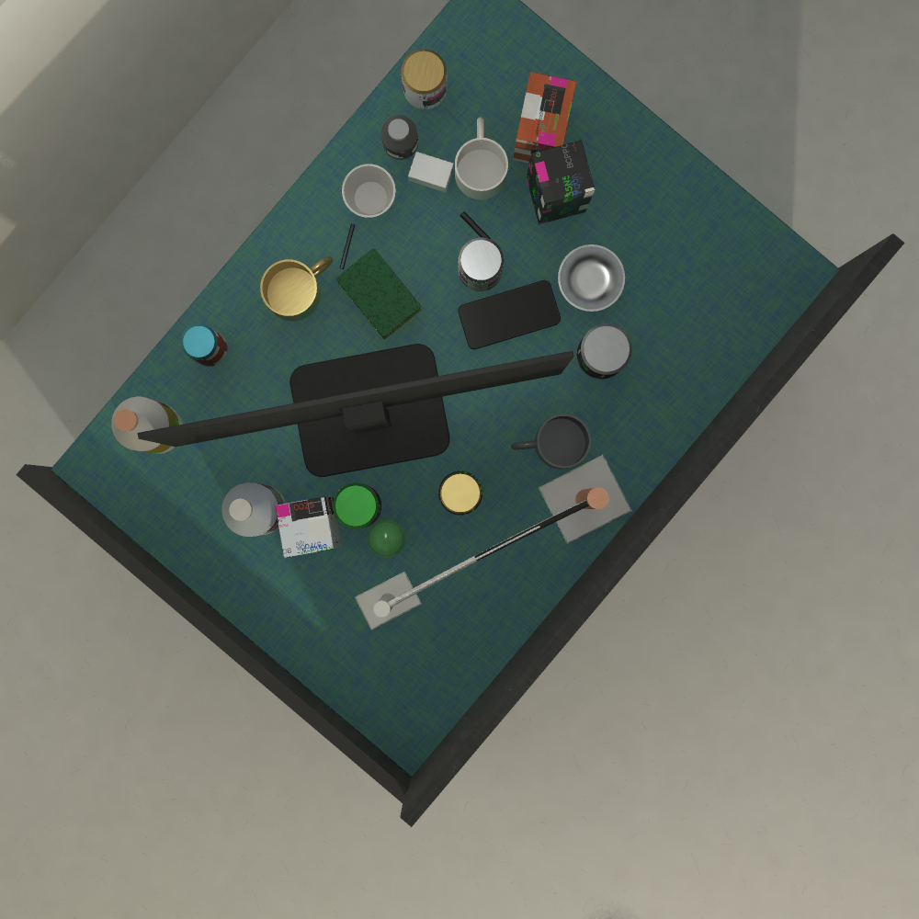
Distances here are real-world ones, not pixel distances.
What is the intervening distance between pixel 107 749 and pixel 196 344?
1032 mm

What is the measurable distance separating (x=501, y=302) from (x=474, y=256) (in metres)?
0.13

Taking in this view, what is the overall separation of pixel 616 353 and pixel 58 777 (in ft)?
4.53

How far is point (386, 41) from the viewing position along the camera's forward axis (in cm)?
373.1

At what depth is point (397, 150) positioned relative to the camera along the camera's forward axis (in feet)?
9.95

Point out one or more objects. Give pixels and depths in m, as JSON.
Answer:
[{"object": "can", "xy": [203, 345], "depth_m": 2.969}]

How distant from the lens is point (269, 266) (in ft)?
9.91

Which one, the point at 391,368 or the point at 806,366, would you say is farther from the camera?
the point at 806,366

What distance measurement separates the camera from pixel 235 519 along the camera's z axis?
2.80m

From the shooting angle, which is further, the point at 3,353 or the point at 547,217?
the point at 3,353

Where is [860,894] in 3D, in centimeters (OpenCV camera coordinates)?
(71.5, 77.5, 369.5)

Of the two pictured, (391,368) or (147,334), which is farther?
(147,334)

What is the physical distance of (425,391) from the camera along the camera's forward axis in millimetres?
2803

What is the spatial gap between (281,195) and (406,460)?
82.8cm

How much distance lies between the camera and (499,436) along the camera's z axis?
10.172ft

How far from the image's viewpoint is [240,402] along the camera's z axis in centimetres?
310.1

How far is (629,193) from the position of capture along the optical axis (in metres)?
3.11

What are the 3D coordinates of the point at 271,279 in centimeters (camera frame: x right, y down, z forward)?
(-28.1, -26.9, 310.2)
